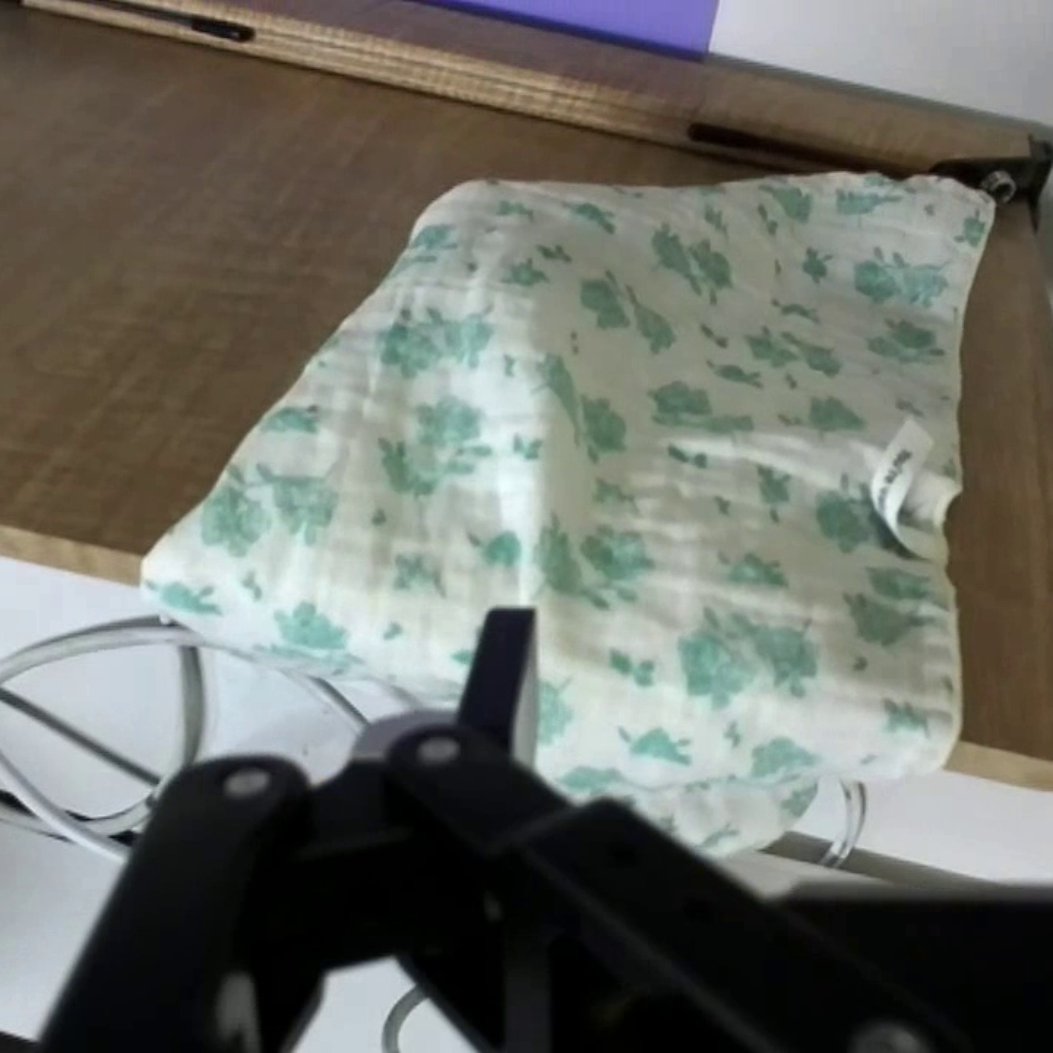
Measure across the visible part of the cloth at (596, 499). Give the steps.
True size ≈ 15.4 cm
Endpoints: (223, 475), (939, 522)
Size in the image = √((939 - 223)² + (522 - 475)²) = 718 px
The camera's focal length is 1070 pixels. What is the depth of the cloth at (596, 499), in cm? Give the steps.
Distance = focal length × true size / size in the image = 1070 × 15.4 / 718 = 22.9 cm
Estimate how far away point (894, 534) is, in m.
0.241
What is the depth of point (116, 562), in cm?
21.3
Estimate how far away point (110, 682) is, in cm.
51.9
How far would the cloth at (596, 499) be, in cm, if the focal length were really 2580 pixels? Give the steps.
Distance = focal length × true size / size in the image = 2580 × 15.4 / 718 = 55.3 cm
